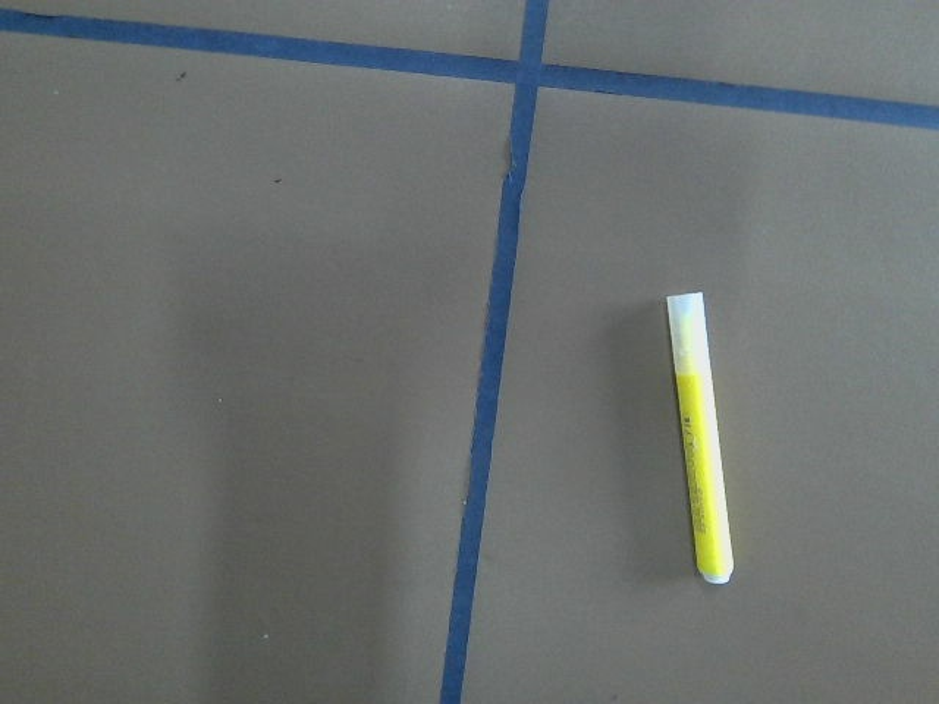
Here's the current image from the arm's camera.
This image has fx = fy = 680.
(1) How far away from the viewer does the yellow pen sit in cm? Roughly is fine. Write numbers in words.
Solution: Thirty-one centimetres
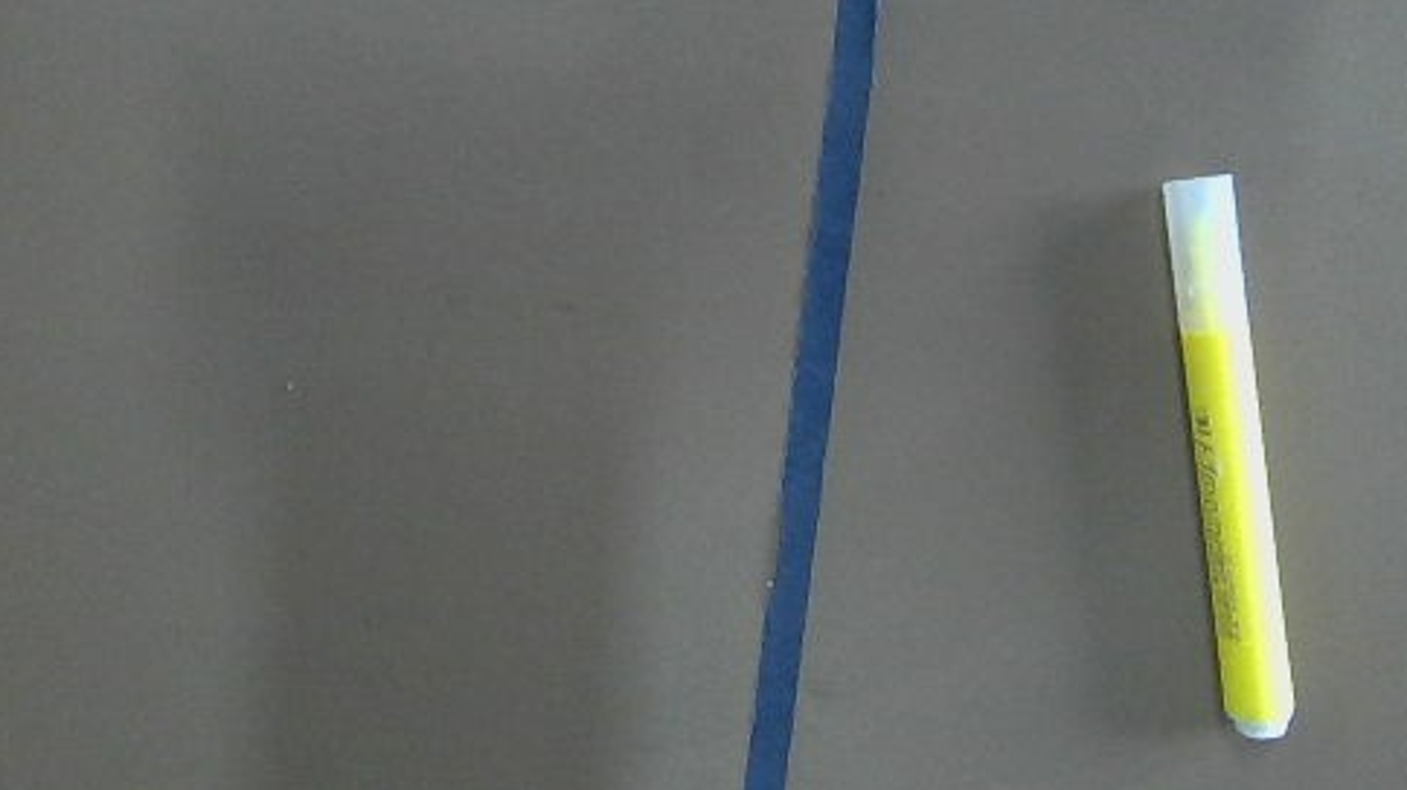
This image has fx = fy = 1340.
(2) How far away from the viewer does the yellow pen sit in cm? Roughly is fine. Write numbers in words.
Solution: Thirty-one centimetres
